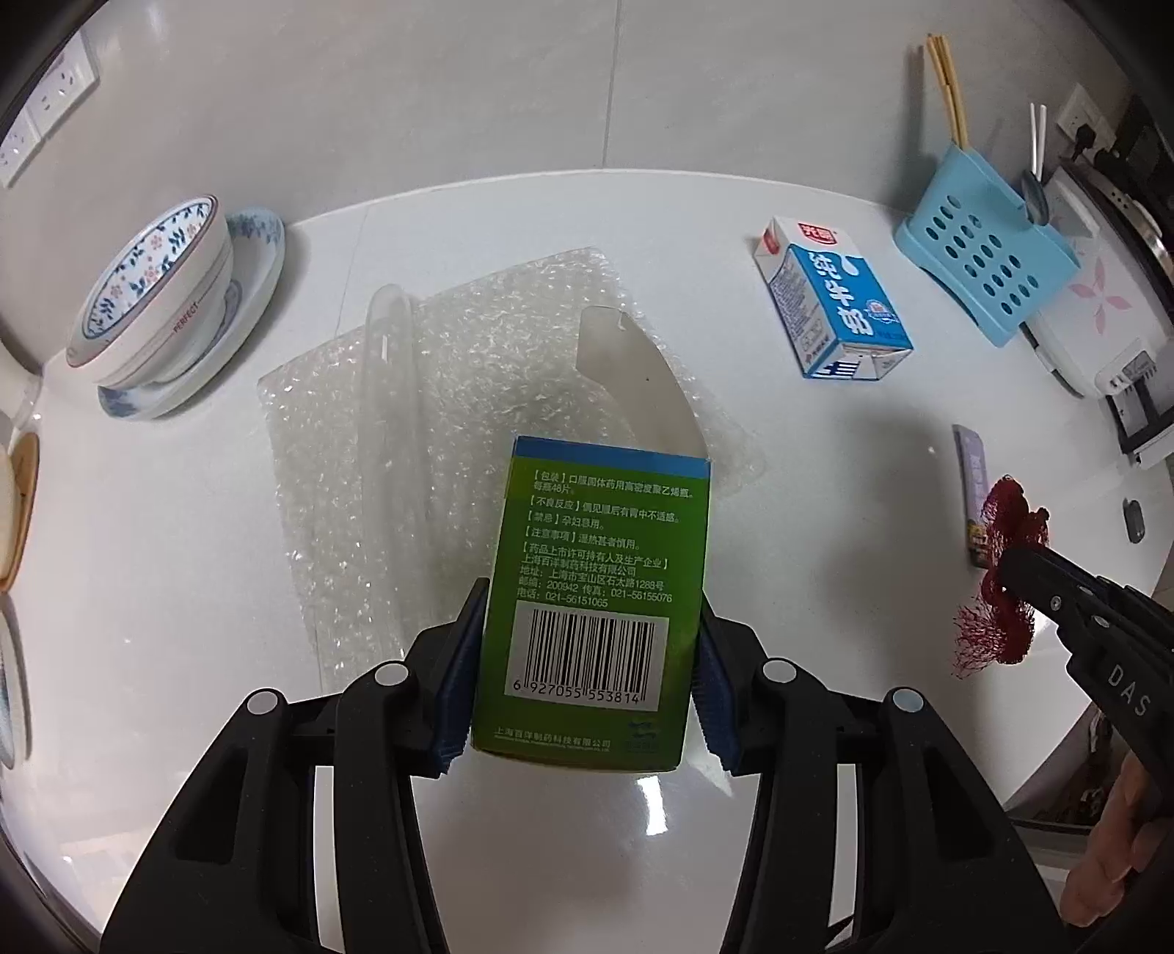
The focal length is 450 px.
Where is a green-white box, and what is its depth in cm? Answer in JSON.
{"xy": [593, 614], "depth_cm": 9.3}
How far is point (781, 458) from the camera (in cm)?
22.4
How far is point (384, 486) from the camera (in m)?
0.21
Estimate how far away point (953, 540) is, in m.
0.21
